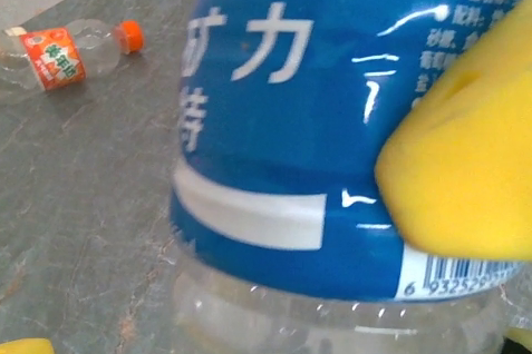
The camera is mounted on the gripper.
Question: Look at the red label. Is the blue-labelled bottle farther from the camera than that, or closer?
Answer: closer

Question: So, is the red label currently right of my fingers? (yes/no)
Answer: no

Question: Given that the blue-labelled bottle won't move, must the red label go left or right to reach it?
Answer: right

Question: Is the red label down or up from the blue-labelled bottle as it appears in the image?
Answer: up

